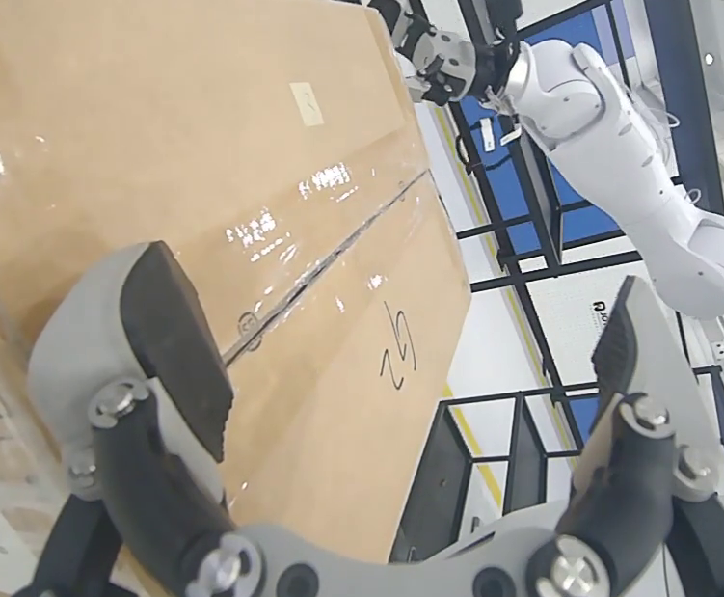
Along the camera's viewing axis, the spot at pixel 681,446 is 80 mm out.
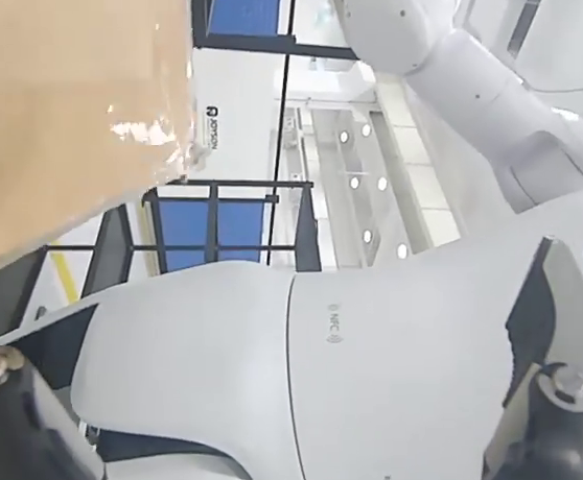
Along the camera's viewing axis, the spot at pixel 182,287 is 484 mm out.
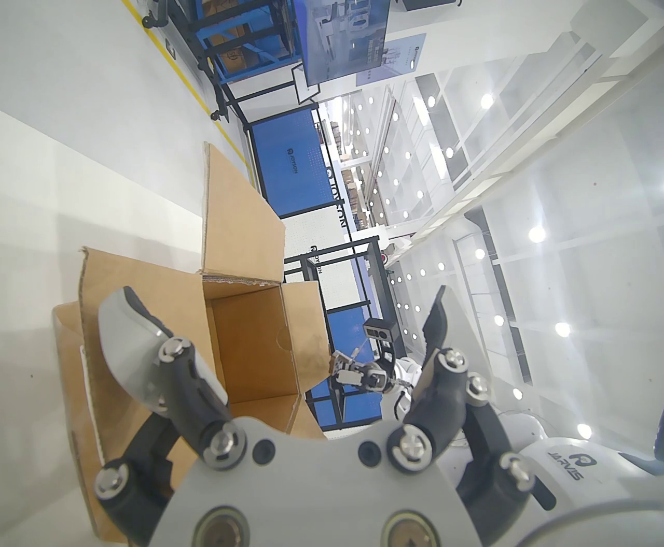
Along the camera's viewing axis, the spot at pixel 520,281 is 4188 mm out.
